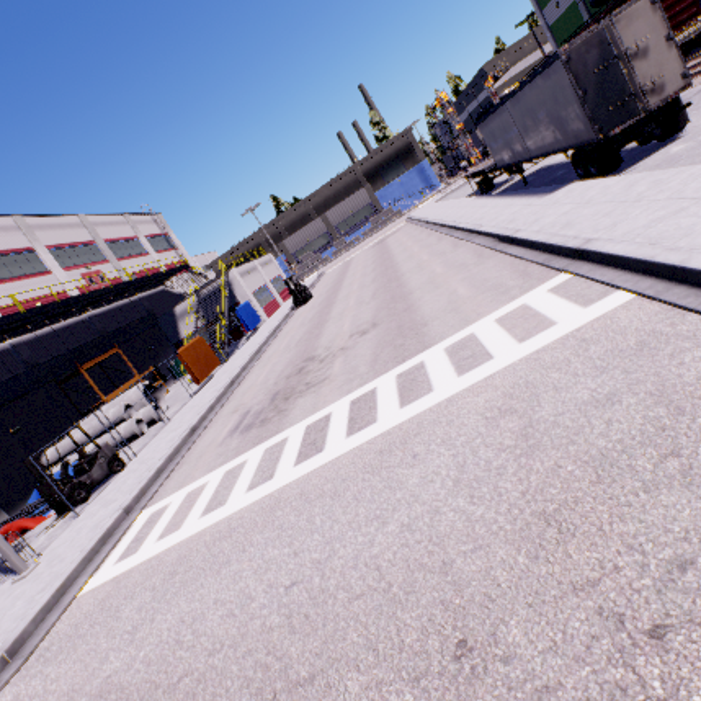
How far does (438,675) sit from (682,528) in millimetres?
1945

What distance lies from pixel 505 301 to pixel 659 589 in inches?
309

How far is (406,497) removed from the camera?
5955mm

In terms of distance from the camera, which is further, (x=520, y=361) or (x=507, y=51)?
(x=507, y=51)

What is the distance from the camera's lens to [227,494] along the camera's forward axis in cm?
958

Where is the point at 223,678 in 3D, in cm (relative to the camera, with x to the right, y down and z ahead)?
(-122, 315, 478)

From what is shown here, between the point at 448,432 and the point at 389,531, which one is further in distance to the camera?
the point at 448,432

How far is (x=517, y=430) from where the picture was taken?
19.5 feet

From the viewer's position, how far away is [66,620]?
27.6ft

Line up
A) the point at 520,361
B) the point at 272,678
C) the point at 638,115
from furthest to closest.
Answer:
1. the point at 638,115
2. the point at 520,361
3. the point at 272,678

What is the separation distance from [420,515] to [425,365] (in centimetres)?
470

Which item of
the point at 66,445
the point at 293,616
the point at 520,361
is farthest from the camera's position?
the point at 66,445

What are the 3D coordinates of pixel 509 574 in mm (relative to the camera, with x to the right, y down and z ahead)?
(1232, 1758, 4069)

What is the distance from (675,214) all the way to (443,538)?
6.92 meters

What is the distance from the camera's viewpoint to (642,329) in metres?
6.48

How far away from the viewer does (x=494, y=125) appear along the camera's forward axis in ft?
86.6

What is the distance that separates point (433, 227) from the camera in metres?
32.5

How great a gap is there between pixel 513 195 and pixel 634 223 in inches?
548

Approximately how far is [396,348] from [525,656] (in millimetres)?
9037

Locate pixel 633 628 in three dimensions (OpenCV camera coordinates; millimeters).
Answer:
(1695, 1678, 3153)

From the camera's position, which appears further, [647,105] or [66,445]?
[66,445]

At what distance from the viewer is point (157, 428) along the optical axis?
22.5 m

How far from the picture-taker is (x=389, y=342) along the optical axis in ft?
42.9
